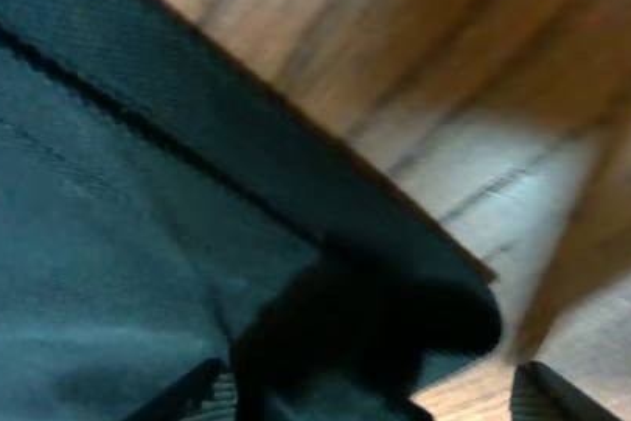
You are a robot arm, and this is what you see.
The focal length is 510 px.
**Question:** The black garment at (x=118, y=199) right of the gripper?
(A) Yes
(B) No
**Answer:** (B)

